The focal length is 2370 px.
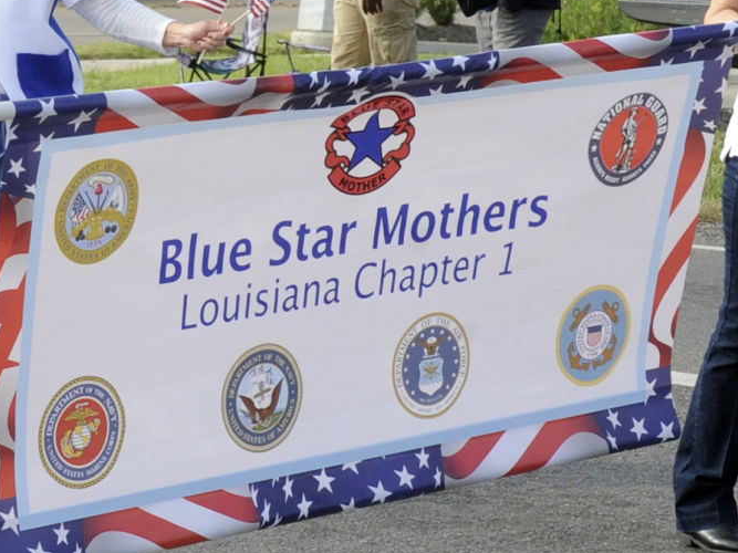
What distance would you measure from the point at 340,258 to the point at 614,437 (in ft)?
3.35

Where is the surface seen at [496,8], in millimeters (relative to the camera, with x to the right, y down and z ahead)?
(692, -1460, 12965)

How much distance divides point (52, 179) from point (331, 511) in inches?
42.6

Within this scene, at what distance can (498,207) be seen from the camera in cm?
550

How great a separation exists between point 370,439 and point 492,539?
39.7 inches

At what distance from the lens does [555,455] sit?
5718 mm

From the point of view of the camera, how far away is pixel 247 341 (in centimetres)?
505

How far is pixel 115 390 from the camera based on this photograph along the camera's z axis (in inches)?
191

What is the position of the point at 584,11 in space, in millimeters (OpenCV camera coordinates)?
(1777, -2188, 19719)

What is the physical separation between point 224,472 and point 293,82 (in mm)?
839

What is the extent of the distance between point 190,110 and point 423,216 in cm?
72

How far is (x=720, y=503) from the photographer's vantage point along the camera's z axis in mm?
6038

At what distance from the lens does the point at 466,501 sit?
6.63 meters

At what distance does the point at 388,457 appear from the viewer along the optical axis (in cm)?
535

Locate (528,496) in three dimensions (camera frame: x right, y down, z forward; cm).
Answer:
(44, 61, 670)

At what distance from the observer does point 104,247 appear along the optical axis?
188 inches

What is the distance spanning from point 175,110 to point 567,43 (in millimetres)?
1083

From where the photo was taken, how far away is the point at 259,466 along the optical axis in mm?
5105
